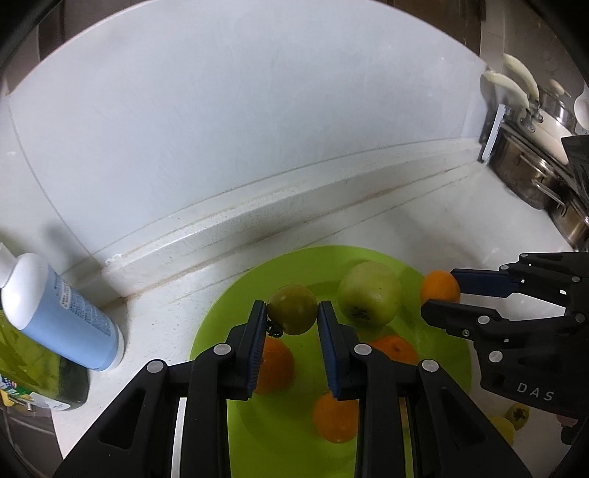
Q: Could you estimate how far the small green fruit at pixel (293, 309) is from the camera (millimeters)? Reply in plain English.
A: Depth: 109 millimeters.
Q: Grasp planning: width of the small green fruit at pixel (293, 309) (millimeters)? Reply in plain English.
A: I'd say 26 millimeters.
